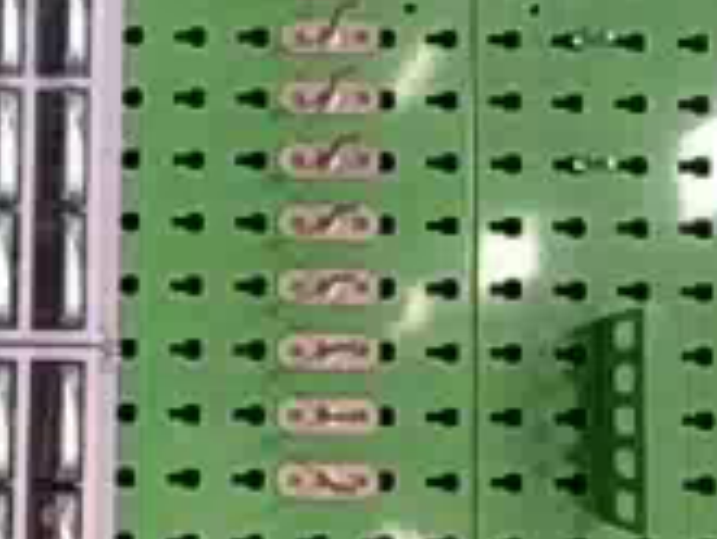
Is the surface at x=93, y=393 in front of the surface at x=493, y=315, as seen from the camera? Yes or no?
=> yes
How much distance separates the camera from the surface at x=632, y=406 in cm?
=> 72.5
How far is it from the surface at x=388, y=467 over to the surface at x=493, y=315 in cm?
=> 14.4
